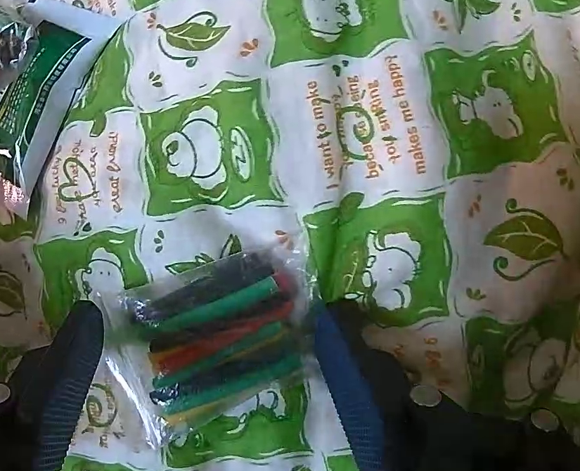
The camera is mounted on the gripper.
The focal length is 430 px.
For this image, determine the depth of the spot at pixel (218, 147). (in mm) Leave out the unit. 121
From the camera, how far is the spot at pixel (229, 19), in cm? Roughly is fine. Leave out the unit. 12
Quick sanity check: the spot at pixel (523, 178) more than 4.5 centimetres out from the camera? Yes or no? Yes
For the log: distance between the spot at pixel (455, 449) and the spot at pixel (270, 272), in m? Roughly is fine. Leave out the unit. 0.07
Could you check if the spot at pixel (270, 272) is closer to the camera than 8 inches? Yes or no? Yes
